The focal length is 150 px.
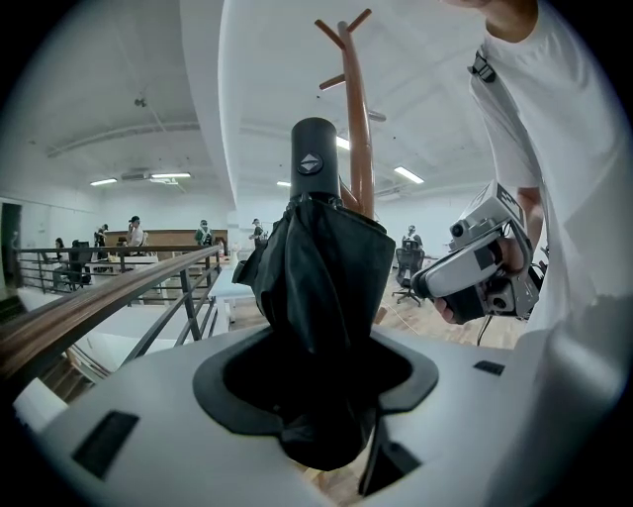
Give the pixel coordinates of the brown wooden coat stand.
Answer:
(358, 130)

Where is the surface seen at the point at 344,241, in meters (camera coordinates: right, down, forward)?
(0.016, -0.005, 0.087)

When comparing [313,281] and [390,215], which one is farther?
[390,215]

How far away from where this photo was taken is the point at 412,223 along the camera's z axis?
507.0 cm

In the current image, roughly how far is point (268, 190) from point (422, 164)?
5825mm

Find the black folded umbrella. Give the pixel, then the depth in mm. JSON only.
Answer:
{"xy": [318, 298], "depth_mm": 82}

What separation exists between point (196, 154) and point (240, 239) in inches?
135.67

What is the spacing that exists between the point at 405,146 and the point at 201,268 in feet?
17.982

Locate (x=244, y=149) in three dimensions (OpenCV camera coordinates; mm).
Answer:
(-2272, -3156, 3868)

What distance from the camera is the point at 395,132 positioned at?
2849mm

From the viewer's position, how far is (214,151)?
1614 millimetres

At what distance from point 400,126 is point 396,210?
3545 millimetres

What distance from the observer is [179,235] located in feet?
15.211

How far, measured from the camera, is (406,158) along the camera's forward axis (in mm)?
3801

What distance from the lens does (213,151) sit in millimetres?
1615

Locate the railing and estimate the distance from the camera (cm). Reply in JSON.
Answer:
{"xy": [186, 281], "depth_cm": 77.4}

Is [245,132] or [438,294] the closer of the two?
[438,294]

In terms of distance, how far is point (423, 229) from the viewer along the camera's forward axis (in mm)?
4716

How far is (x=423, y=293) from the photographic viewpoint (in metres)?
0.118

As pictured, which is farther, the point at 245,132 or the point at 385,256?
the point at 245,132
